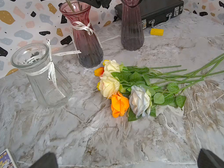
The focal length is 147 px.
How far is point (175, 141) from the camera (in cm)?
39.2
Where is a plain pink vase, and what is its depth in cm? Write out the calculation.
Position in the image: (131, 29)
Endpoints: (121, 21), (141, 21)
Span in the image = 141 - 121 = 20 px
Physical span ≈ 7.5 cm
Distance = focal length · physical span / span in the image = 147 · 7.5 / 20 = 55.1 cm
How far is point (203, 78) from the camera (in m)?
0.517
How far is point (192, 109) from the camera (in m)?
0.447
